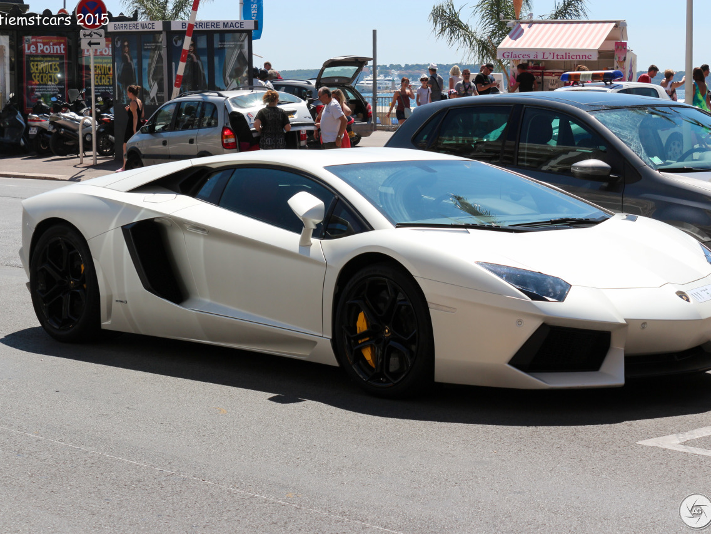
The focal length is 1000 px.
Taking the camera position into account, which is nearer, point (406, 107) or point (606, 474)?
point (606, 474)

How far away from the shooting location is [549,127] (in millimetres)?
7058

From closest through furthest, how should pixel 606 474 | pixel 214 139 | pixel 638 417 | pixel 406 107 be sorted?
pixel 606 474 < pixel 638 417 < pixel 214 139 < pixel 406 107

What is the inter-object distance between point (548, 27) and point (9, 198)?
1668 centimetres

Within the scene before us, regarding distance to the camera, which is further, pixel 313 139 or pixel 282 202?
pixel 313 139

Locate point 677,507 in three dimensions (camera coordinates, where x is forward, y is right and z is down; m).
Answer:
(3.37, 1.09, 0.82)

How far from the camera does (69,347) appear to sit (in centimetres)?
618

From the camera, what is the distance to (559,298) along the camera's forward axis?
14.2 ft

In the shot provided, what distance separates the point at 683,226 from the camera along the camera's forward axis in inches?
241

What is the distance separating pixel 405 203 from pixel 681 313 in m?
1.44

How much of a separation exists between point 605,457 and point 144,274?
293 cm

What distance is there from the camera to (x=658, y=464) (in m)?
3.82

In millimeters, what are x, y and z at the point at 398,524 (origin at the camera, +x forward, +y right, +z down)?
(3293, 143, 852)

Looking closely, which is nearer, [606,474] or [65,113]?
[606,474]

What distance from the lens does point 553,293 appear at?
4339 mm

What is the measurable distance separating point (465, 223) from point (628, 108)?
9.11ft

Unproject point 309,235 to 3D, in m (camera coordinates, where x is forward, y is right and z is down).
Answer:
(5.05, -0.23, -0.16)

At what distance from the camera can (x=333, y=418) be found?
15.0 ft

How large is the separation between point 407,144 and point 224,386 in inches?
128

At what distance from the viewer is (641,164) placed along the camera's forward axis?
21.2 feet

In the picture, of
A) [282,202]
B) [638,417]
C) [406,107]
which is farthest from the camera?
[406,107]

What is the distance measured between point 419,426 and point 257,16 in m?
34.5

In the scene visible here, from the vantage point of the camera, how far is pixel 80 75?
28640 millimetres
